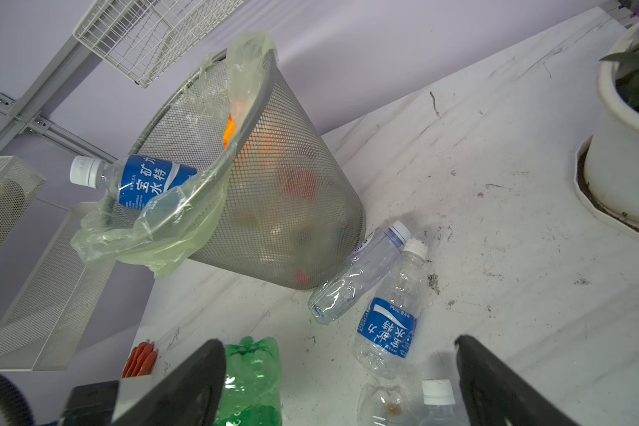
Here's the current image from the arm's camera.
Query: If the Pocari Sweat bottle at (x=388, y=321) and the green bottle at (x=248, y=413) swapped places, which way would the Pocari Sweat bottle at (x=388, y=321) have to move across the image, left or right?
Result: left
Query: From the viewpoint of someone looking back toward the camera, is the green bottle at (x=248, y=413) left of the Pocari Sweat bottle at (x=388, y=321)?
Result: no
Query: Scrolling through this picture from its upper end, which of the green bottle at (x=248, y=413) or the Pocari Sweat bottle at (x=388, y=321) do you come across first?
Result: the Pocari Sweat bottle
